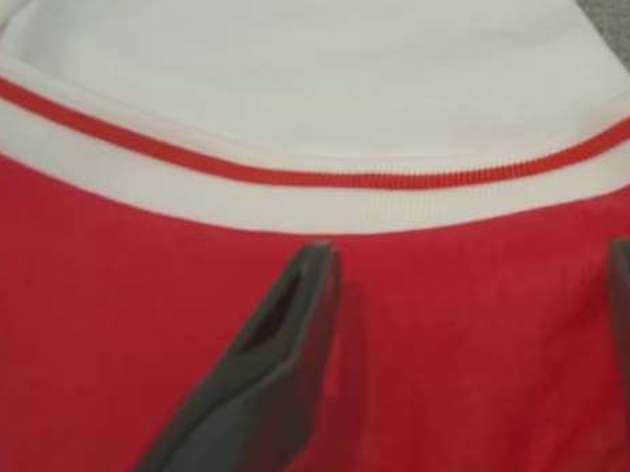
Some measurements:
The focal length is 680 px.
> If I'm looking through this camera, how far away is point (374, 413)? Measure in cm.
11.3 cm from the camera.
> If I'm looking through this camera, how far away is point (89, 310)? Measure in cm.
13.5 cm from the camera.
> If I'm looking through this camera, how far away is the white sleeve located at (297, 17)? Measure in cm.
15.7 cm from the camera.
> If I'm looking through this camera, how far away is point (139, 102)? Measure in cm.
15.3 cm from the camera.
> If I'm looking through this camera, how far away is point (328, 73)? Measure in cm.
14.8 cm from the camera.
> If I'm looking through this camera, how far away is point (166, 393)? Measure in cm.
12.3 cm from the camera.
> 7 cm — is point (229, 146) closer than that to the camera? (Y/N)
N
